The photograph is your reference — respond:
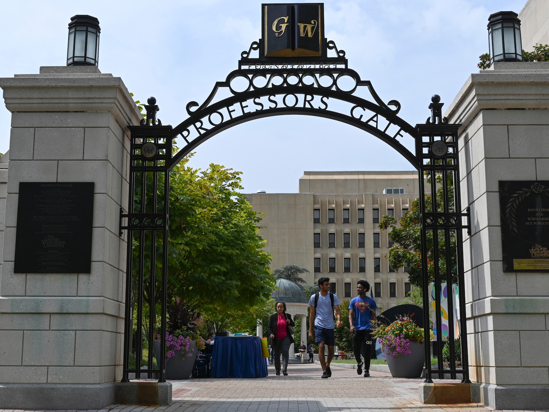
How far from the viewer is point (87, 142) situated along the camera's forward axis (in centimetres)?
826

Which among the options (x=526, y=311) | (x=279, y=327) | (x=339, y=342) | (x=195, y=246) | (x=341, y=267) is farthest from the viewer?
(x=341, y=267)

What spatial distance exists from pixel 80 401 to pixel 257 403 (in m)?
2.09

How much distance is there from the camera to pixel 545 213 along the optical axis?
25.7 ft

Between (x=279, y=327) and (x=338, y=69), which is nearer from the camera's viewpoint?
(x=338, y=69)

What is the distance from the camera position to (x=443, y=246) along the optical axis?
678 inches

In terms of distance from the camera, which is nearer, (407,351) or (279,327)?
(407,351)

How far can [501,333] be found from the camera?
7586mm

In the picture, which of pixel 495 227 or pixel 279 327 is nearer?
pixel 495 227

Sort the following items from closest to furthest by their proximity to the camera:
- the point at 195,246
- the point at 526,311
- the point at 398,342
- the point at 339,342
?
the point at 526,311
the point at 398,342
the point at 195,246
the point at 339,342

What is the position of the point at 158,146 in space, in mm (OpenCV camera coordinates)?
(-1501, -764, 8894)

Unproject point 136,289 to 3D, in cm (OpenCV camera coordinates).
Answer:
(-385, 233, 1920)

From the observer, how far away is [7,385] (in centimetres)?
779

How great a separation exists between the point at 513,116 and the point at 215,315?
22.6m

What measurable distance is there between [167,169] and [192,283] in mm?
13547

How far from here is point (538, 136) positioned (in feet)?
26.4

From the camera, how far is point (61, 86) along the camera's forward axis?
27.0 feet

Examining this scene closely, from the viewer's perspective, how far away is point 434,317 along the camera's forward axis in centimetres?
2112

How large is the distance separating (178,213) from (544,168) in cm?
953

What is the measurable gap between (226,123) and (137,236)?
23.8 ft

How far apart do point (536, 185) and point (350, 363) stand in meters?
18.9

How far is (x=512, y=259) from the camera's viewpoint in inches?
304

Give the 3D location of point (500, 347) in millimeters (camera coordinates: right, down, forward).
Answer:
(2518, 1580, 7544)
